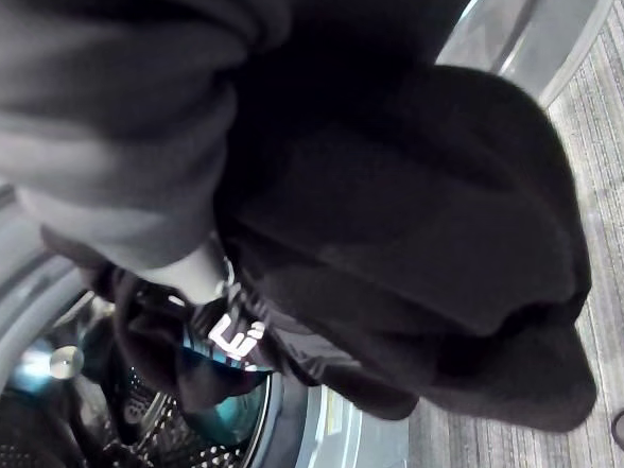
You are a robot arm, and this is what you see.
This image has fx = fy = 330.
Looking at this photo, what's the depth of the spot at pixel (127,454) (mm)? 630 mm
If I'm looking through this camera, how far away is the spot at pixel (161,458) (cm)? 60.2 cm
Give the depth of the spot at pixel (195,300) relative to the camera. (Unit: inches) 3.8 in
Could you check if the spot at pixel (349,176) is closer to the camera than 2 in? No
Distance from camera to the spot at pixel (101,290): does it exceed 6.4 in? No
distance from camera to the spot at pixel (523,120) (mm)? 90 mm
